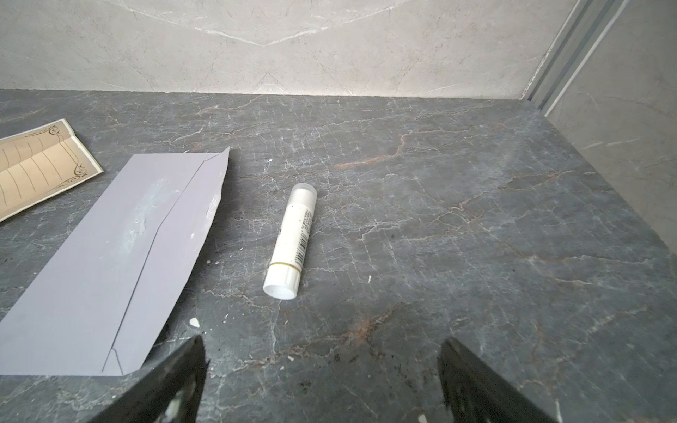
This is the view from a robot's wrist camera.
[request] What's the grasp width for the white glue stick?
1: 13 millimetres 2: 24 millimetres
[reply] 2
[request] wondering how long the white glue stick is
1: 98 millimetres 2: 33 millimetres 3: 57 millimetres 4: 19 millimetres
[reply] 1
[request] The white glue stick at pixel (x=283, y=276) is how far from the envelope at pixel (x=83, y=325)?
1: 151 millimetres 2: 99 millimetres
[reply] 1
